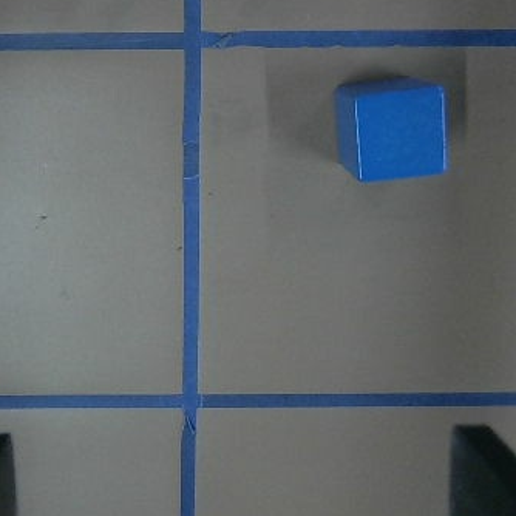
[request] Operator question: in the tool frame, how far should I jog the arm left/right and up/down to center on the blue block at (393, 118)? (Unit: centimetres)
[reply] right: 10.4 cm / up: 7.2 cm
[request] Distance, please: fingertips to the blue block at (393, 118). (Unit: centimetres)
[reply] 27.0 cm
